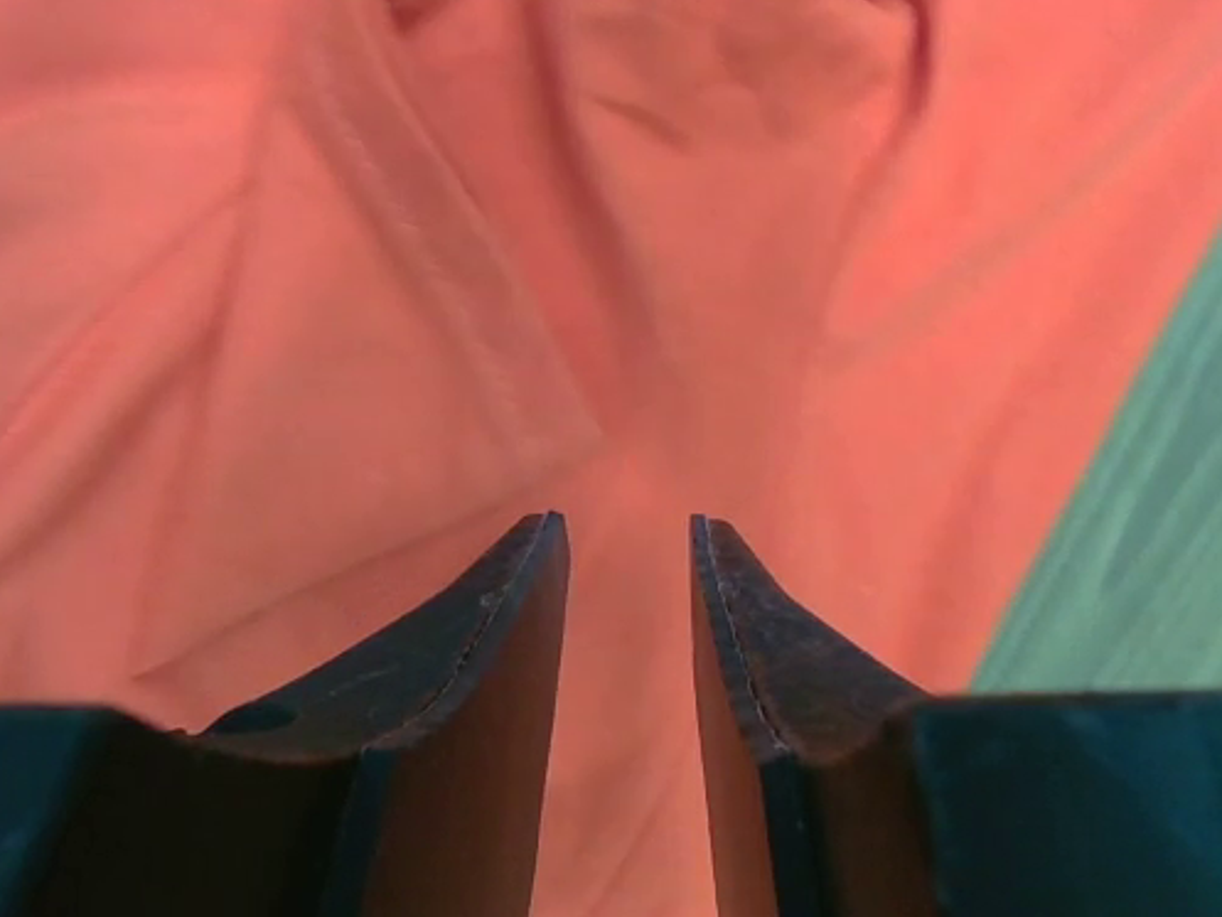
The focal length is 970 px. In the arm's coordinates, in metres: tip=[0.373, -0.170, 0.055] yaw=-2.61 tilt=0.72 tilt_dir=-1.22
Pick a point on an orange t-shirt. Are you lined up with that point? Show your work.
Orange t-shirt: at (365, 195)
Going straight down, the gripper lands at: (608, 492)
Gap right in the image ≈ -0.040 m
Gap up in the image ≈ 0.052 m
Image right, in the arm's axes = (cos(yaw), sin(yaw)) = (cos(-2.61), sin(-2.61)) = (-0.862, -0.507)
Image up, in the arm's axes = (-sin(yaw), cos(yaw)) = (0.507, -0.862)
Move = gap right * image right + gap up * image up = -0.040 * (-0.862, -0.507) + 0.052 * (0.507, -0.862) = (0.061, -0.025) m
Goal = tip + move = (0.373, -0.170) + (0.061, -0.025) = (0.434, -0.195) m
Length of the move = sqrt(0.061^2 + (-0.025)^2) = 0.066 m
Lined up (within 0.02 m)? 0.066 >= 0.02, so no
